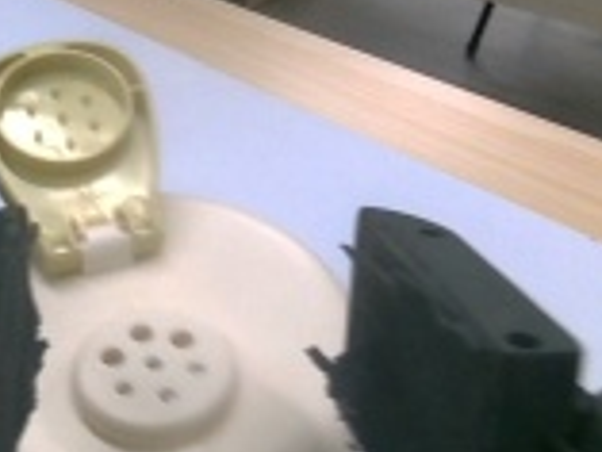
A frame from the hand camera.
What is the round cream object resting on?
A pale blue surface
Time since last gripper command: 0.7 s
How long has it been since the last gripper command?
It has been 0.7 s since the last gripper command.
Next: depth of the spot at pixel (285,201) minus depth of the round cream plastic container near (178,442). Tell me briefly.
23.0 cm more distance.
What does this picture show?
A close view past dark gripper fingers shows a round cream plastic object with a raised, holed disc and an upright yellowish flap, on a pale blue surface with a wooden edge.
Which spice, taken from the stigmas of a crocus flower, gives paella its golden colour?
Saffron
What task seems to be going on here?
The gripper seems to be opening or closing the hinged flap on a cream plastic lid.
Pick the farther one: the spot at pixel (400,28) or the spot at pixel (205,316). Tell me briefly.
The spot at pixel (400,28) lies farther out.
